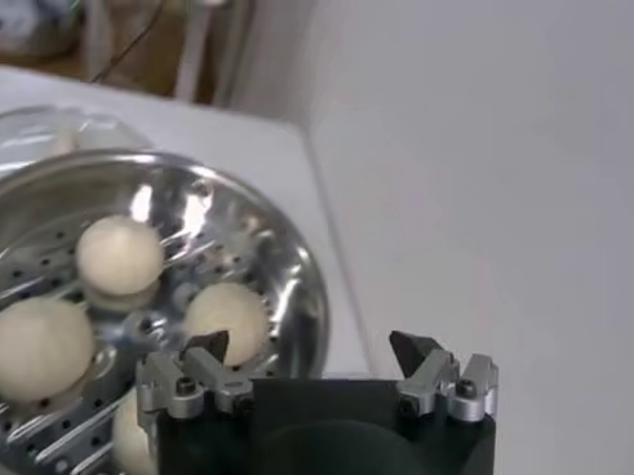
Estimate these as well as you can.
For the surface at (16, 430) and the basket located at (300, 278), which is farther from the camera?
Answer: the basket located at (300, 278)
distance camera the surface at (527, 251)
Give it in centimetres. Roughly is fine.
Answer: around 39 cm
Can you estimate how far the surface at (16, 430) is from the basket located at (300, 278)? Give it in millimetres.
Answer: around 244 mm
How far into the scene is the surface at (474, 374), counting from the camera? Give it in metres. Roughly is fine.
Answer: around 0.16 m
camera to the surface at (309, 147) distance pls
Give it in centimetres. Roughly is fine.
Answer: around 89 cm
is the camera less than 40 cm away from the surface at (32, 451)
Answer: yes
